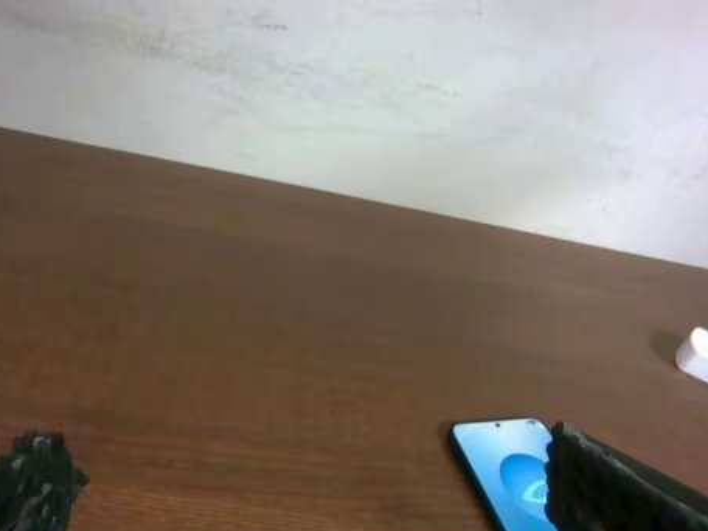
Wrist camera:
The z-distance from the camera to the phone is 12.8 inches.
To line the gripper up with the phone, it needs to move 4.7 inches right.
